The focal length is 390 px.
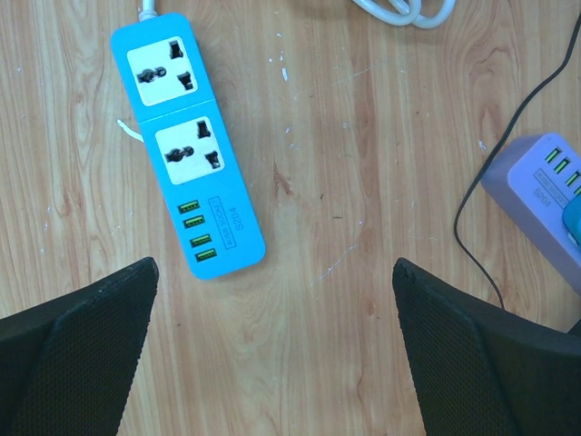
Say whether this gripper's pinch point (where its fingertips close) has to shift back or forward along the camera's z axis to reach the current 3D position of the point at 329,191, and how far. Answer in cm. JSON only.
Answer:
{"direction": "forward", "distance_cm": 12.6}

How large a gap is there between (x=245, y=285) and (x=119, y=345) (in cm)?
16.1

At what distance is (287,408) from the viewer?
283mm

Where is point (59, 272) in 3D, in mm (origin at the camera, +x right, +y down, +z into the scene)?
(-155, 37, 261)

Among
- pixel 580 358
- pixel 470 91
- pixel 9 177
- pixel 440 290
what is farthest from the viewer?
pixel 470 91

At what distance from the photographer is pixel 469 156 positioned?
0.931ft

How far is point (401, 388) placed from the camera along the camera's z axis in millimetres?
291

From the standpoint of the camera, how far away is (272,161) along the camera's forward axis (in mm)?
270

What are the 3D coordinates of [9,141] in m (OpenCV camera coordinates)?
(-0.183, -0.050, 0.252)

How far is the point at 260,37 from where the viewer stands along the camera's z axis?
264 millimetres

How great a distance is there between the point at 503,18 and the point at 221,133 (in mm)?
221

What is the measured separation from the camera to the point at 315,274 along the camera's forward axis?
279 mm

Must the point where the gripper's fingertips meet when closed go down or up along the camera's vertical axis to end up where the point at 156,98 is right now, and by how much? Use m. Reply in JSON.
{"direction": "up", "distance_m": 0.089}

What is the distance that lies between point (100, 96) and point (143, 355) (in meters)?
0.178

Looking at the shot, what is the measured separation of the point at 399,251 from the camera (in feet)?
0.930

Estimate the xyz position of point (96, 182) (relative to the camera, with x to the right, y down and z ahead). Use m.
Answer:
(-0.129, -0.024, 0.259)

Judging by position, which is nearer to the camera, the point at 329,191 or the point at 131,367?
the point at 131,367

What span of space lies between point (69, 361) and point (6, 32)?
25.6 centimetres

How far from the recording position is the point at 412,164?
0.280 m

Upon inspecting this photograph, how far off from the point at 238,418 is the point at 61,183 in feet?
0.668

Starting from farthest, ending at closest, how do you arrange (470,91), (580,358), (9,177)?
1. (470,91)
2. (9,177)
3. (580,358)

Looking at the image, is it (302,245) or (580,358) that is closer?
(580,358)

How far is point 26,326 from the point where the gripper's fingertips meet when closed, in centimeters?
8.4

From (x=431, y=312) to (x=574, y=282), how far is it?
249mm

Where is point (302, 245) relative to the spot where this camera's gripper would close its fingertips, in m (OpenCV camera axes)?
(0.015, 0.001, 0.127)

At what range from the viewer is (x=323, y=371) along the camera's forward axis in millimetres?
284

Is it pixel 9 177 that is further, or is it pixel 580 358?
pixel 9 177
